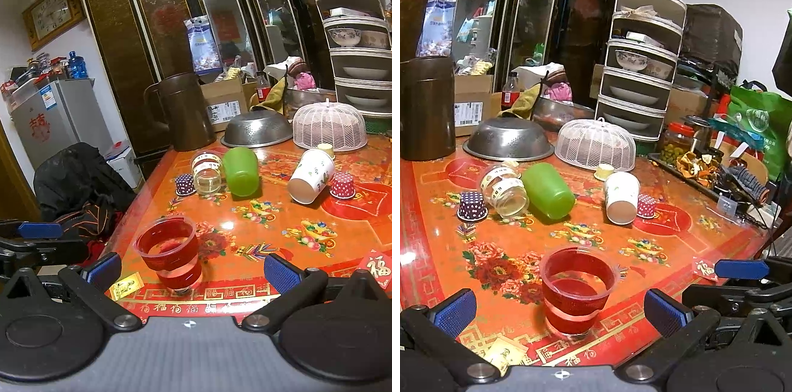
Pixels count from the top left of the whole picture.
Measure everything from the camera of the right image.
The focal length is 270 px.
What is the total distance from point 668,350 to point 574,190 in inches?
19.10

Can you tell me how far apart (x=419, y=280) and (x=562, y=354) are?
0.188 m

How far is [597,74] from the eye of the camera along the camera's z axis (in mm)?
1467

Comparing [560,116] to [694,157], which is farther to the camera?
[560,116]

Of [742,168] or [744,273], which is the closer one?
[744,273]

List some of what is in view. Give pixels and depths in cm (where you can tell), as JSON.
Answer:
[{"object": "green cup", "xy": [548, 191], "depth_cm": 40.2}, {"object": "white paper cup", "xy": [621, 197], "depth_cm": 43.3}, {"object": "brown jug", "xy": [422, 107], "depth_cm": 49.5}, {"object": "white mesh cover", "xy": [595, 145]}, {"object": "clear plastic cup", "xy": [576, 291]}, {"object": "steel colander", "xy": [509, 142], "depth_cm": 61.8}]

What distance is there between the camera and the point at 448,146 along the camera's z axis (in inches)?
23.06

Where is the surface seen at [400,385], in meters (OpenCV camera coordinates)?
(-0.042, 0.041, 0.036)

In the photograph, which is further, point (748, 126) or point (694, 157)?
point (748, 126)

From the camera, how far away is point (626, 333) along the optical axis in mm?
267

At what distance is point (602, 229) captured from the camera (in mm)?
436

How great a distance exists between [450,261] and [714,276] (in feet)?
1.287

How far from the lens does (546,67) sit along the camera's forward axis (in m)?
0.822

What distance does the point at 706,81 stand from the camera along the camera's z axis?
1080 mm

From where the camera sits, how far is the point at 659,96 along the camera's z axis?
806mm

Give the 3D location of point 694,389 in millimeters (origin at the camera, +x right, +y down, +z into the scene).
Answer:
(25, 43, 47)

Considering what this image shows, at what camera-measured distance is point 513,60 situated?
46.36 inches

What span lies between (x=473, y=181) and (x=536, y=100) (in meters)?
0.440
